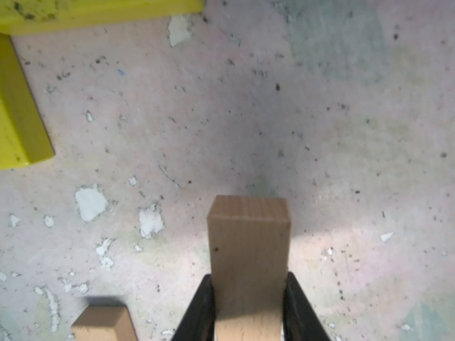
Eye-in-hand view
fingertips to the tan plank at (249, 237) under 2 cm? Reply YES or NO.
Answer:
NO
